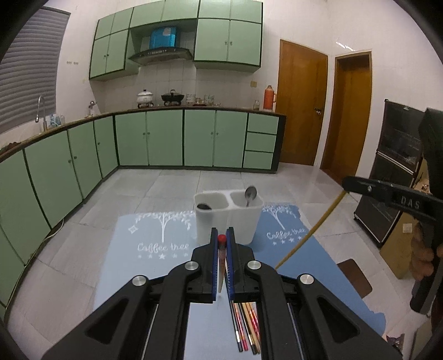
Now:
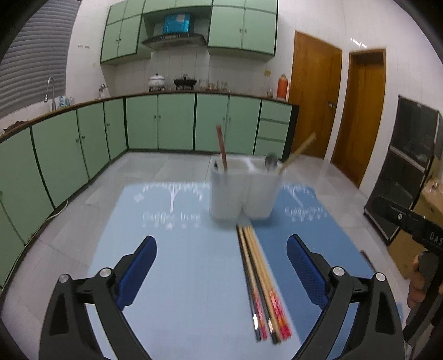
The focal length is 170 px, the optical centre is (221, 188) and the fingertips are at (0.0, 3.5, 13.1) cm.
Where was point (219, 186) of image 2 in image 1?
[202, 222]
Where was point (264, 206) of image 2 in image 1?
[245, 235]
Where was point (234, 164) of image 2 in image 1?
[215, 200]
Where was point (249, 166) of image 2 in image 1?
[229, 202]
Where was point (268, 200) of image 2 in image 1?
[249, 230]
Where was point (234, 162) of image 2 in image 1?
[215, 196]
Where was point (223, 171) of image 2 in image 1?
[205, 209]
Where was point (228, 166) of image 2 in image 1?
[209, 204]
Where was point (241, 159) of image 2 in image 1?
[222, 193]
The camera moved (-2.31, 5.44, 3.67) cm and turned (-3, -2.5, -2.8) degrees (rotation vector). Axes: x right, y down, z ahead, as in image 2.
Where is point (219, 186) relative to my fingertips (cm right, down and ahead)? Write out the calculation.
Match in image 1: (202, 222)
Lens distortion: small
Without the rotation = (202, 222) rotated by (3, 2.5, 2.8) degrees = (208, 212)
Shift in y = 212 - 186 = 26 px
Pixels from centre = 212 - 188 = 24 px
Depth = (focal length * move down - pixels from centre * move ahead) / shift = (170 * 5.44 - 24 * 3.67) / 26 = (924.8 - 88.08) / 26 = 836.72 / 26 = 32.2 cm
Right of the camera = (x - centre x) * depth / focal length = (219 - 221) * 32.2 / 170 = -0.4 cm
Down from the camera = (y - centre y) * depth / focal length = (186 - 188) * 32.2 / 170 = -0.4 cm
Offset = (right, down, depth) - fingertips = (-0.4, -0.4, 32.2) - (0.0, 3.5, 13.1) = (-0.4, -3.9, 19.1) cm
Between the fingers? no
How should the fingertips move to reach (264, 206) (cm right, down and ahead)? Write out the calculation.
Match in image 1: (245, 235)
Lens distortion: too large to triangulate
Estimated depth: about 36.2 cm
Right of the camera: about 9.4 cm
Down from the camera: about 4.0 cm
Offset = (right, down, depth) - fingertips = (9.4, 4.0, 36.2) - (0.0, 3.5, 13.1) = (9.4, 0.5, 23.1) cm
Between the fingers? no
